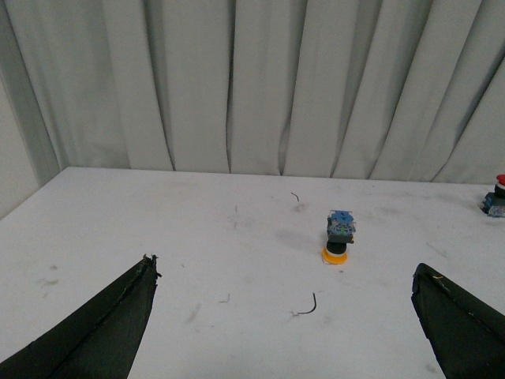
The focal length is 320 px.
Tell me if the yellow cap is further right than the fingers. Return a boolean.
true
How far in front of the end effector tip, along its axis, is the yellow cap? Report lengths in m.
0.280 metres
